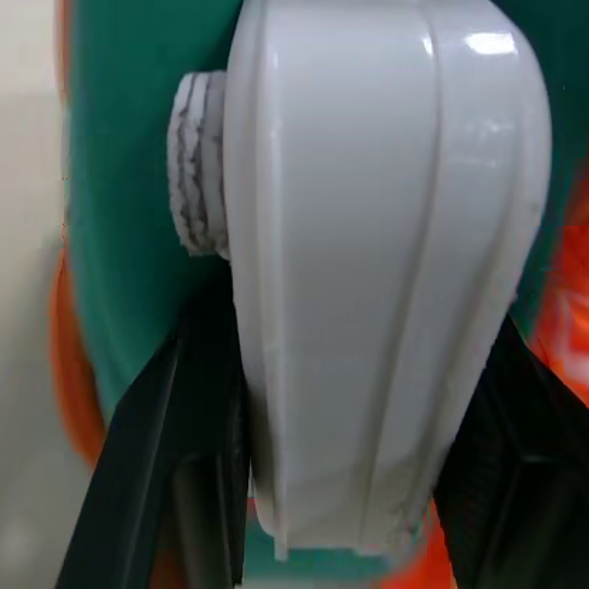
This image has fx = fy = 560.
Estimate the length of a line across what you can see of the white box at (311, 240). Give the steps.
Actual size ~ 3.8 cm
Endpoints: (185, 240), (531, 240)
Size in the image = 531 - 185 = 346 px
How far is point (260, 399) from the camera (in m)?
0.065
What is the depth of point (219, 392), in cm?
6.3
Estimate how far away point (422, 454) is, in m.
0.068
